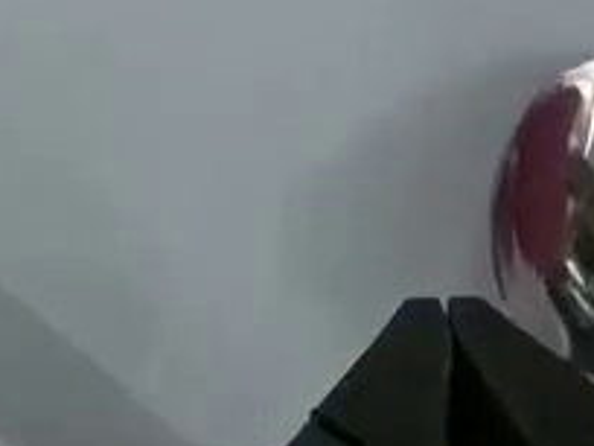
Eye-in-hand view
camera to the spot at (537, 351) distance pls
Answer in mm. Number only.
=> 89
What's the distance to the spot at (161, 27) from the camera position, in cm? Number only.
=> 16.3
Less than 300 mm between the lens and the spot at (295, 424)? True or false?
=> True.
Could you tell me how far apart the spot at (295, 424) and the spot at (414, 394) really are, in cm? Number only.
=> 6.6
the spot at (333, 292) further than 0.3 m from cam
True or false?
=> False.
